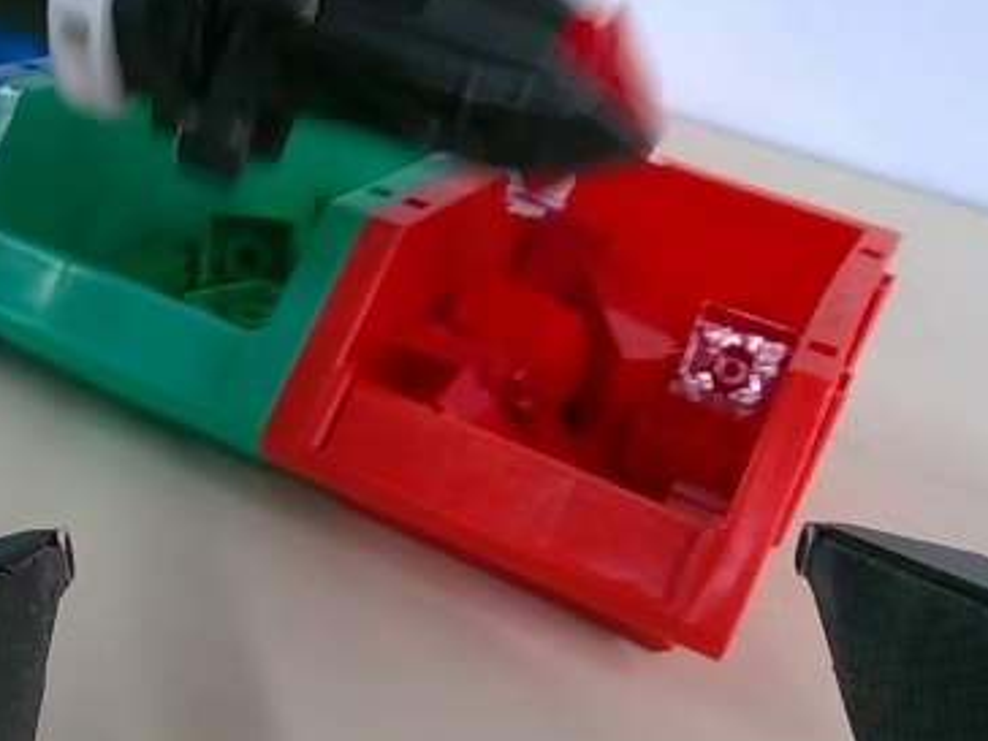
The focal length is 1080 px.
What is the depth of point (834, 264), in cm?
33.7
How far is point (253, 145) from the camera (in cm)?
24.1
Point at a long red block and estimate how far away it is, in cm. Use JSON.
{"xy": [584, 389], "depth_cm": 30.5}
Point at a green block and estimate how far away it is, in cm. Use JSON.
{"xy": [223, 253], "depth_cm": 35.3}
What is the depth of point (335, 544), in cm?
28.1
